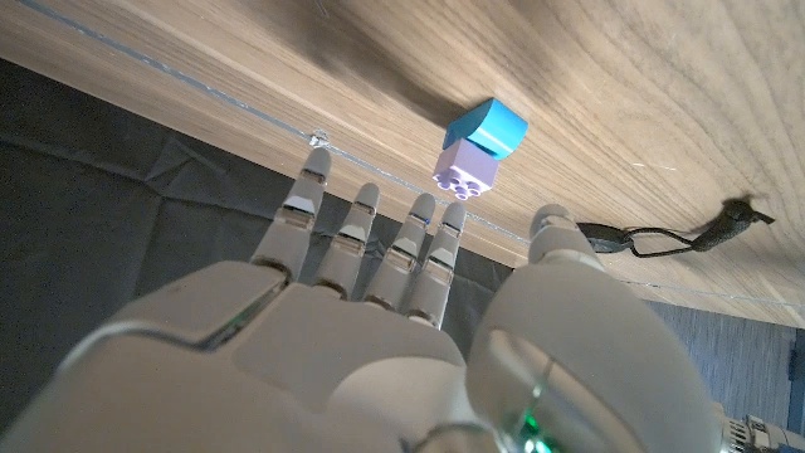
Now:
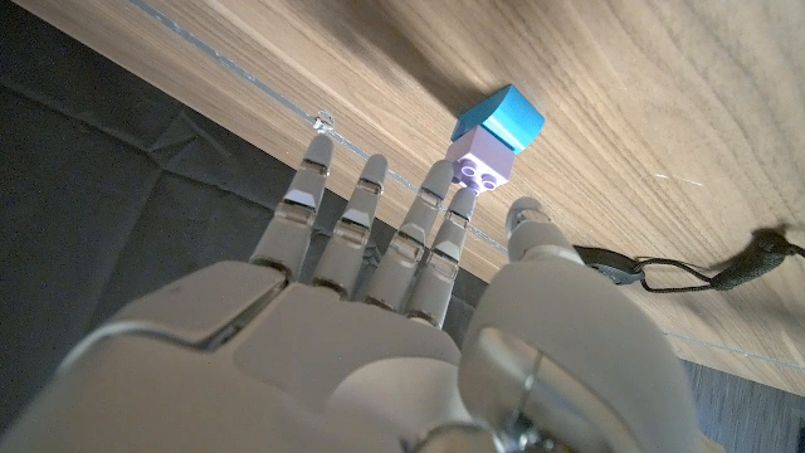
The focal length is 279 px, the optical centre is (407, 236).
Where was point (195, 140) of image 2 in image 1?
[189, 162]
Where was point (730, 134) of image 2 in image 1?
[693, 131]
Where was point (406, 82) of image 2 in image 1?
[398, 103]
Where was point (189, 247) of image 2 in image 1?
[200, 267]
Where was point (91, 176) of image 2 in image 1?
[94, 214]
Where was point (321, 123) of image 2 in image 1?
[317, 140]
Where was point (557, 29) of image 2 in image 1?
[535, 60]
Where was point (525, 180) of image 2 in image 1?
[517, 174]
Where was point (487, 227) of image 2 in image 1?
[484, 213]
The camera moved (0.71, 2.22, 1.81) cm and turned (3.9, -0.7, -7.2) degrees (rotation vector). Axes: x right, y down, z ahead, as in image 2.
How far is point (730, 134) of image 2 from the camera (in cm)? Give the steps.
In image 1: (693, 131)
Lens distortion: small
Corrected for the turn = (693, 131) rotated by (-3.9, 0.7, 7.2) degrees = (704, 187)
Shift in y = 187 - 134 = 53 px
Pixels from centre = 187 - 236 = -49 px
Depth = (focal length × move down - pixels from centre × move ahead) / shift = (279 × 2.22 - (-49) × 1.81) / 53 = (619.38 - (-88.69)) / 53 = 708.07 / 53 = 13.4 cm
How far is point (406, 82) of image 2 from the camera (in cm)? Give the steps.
In image 1: (398, 103)
Lens distortion: small, but non-square pixels can throw off triangulation
Estimated depth ≈ 19.1 cm
